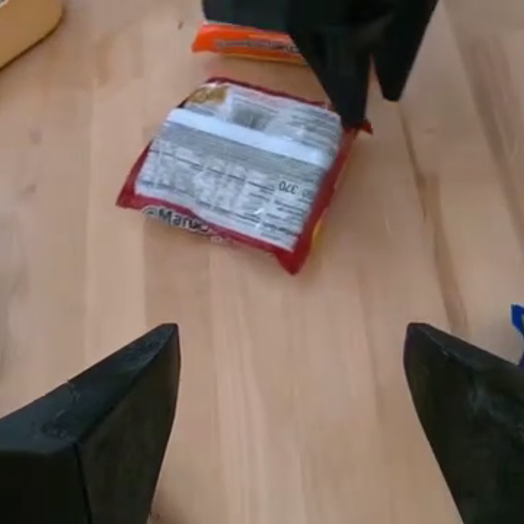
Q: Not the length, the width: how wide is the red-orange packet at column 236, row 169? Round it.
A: About 5 inches
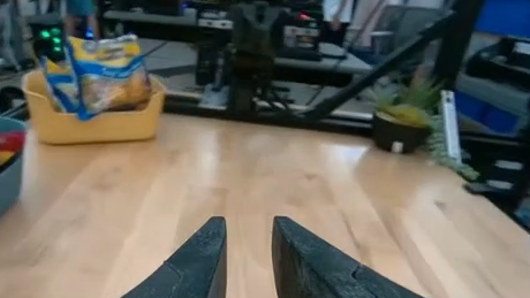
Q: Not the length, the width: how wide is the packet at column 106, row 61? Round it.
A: About 4 inches
